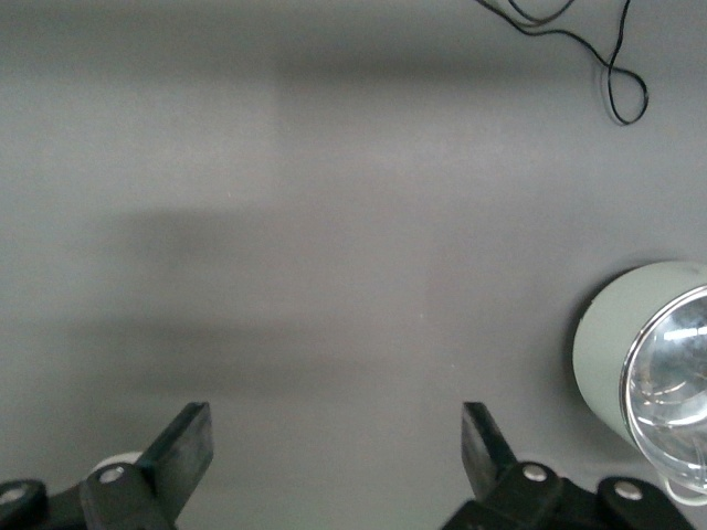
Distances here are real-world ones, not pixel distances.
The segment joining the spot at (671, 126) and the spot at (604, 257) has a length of 18.6cm.
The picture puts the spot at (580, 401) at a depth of 60.6cm.
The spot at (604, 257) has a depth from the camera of 57.6cm.
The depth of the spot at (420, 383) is 60.7cm.
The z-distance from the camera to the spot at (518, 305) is 58.8cm.
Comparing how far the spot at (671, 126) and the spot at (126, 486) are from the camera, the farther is the spot at (671, 126).
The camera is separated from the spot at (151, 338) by 60.6cm.
